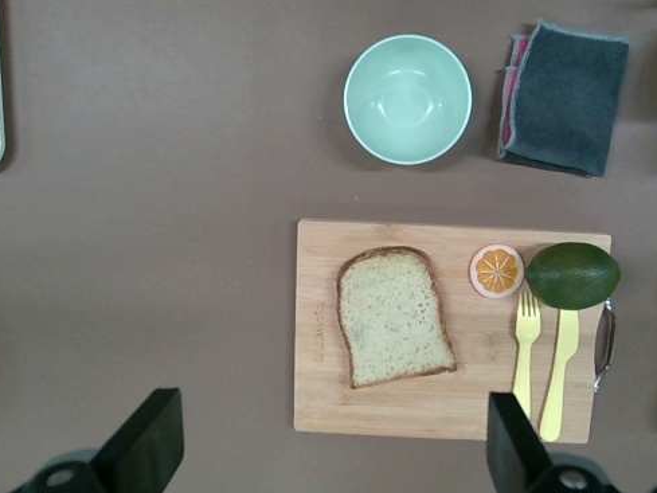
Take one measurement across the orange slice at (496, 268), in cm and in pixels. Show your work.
Actual size ≈ 5.6 cm
Edges: (496, 245), (496, 297)
Size in pixels = 297 - 245 = 52 px
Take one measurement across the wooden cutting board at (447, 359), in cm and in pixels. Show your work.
Actual size ≈ 23.5 cm
Edges: (444, 437), (454, 227)
Size in pixels = √((454 - 444)² + (437 - 227)²) = 210 px
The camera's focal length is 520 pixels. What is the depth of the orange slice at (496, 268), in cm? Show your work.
Distance = focal length · actual size / size in pixels = 520 · 5.6 / 52 = 56.0 cm
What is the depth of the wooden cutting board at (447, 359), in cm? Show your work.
Distance = focal length · actual size / size in pixels = 520 · 23.5 / 210 = 58.2 cm
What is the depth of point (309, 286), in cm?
55.3
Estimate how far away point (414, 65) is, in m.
0.508
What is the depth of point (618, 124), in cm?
53.8
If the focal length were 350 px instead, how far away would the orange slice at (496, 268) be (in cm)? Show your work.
Distance = focal length · actual size / size in pixels = 350 · 5.6 / 52 = 37.7 cm
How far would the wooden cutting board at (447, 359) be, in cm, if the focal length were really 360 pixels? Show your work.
Distance = focal length · actual size / size in pixels = 360 · 23.5 / 210 = 40.3 cm
